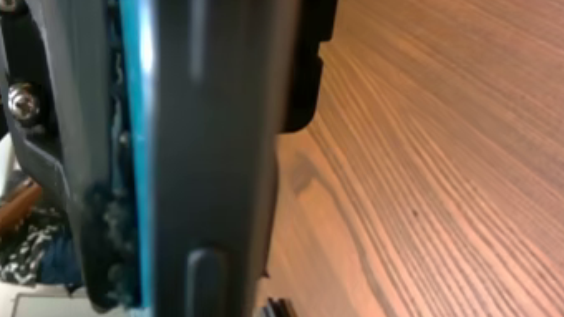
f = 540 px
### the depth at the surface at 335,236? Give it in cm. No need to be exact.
Roughly 51 cm.

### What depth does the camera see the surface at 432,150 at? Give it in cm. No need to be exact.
Roughly 43 cm.

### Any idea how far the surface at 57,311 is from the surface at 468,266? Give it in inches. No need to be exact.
Roughly 131 in.

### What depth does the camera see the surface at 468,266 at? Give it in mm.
Roughly 383 mm.

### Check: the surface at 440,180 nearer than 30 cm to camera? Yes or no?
No.

